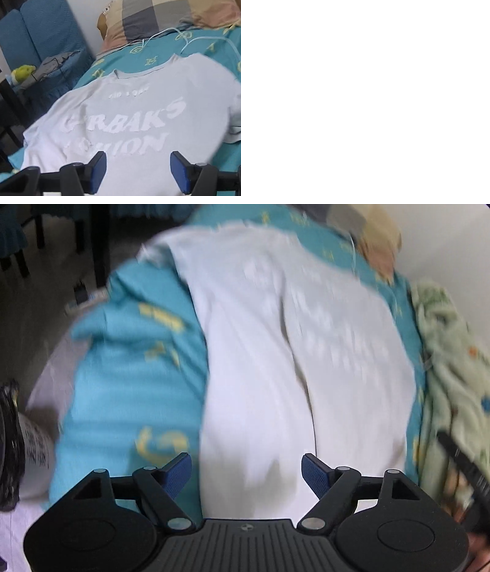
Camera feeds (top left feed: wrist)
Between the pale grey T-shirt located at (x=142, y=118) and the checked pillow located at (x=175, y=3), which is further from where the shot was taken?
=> the checked pillow
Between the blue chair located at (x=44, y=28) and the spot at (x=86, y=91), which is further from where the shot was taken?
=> the blue chair located at (x=44, y=28)
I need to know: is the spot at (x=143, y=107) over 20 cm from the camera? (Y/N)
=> Y
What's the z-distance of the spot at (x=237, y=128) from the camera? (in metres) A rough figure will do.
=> 0.26 m
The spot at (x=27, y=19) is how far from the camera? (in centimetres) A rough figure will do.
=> 129 cm
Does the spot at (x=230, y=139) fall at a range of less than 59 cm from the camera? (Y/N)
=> Y
